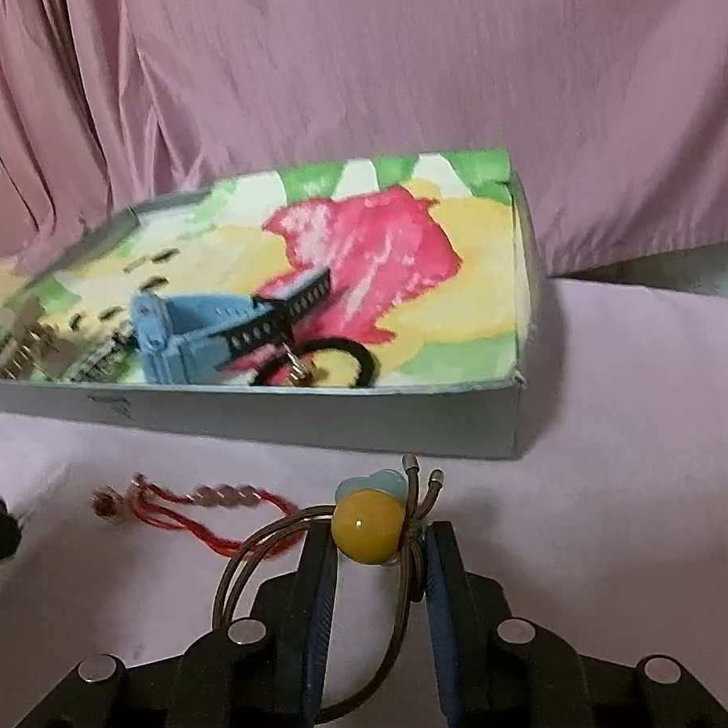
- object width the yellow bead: 16 mm
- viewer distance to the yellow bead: 107 mm
